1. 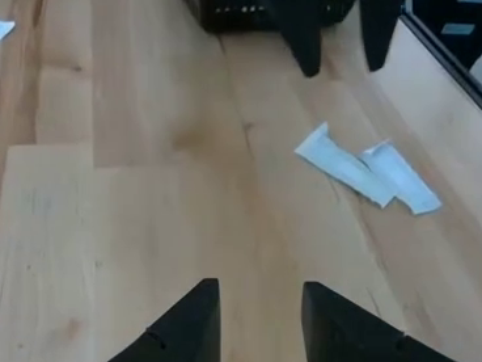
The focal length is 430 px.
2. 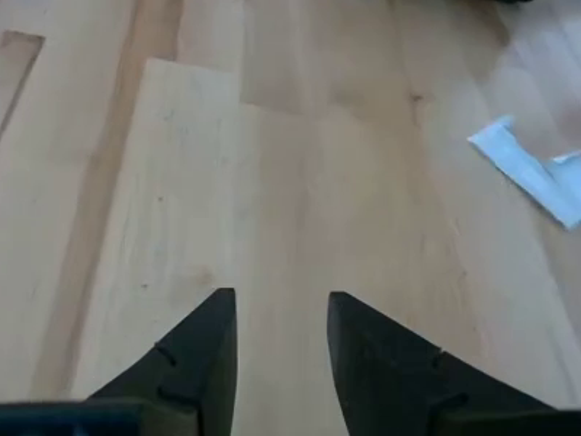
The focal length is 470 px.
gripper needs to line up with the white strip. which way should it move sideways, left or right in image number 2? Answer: right
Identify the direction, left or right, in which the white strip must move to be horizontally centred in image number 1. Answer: left
